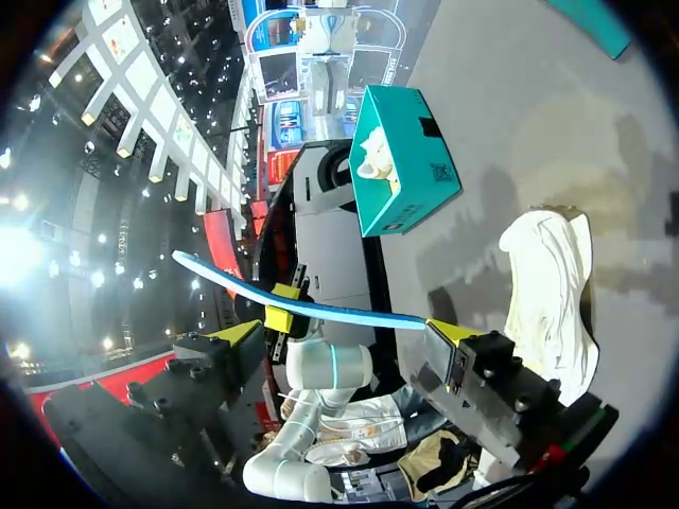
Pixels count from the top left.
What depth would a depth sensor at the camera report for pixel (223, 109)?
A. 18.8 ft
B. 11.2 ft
A. 18.8 ft
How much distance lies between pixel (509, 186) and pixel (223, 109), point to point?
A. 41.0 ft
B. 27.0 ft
B. 27.0 ft
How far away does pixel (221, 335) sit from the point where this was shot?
0.3 ft.
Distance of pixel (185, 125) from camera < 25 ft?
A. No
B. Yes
B. Yes
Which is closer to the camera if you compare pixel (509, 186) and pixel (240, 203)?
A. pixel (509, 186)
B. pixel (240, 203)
A. pixel (509, 186)
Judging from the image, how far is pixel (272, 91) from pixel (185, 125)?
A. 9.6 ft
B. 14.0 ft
A. 9.6 ft
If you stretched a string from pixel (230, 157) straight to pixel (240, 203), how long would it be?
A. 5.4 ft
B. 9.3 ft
A. 5.4 ft
